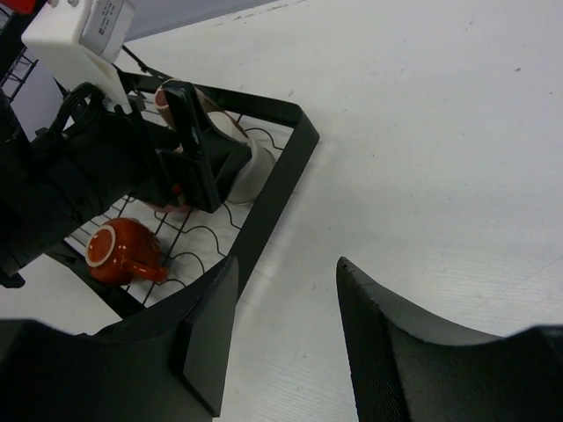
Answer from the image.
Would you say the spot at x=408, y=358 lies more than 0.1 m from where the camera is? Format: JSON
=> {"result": false}
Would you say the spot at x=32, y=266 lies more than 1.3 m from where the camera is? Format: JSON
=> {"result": false}
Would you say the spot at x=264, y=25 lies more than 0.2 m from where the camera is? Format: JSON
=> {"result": true}
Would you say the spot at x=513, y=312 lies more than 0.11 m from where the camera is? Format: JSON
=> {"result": true}
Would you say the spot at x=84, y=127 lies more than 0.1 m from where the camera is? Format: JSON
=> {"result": true}
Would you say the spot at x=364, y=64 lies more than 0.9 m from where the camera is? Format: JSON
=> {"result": false}
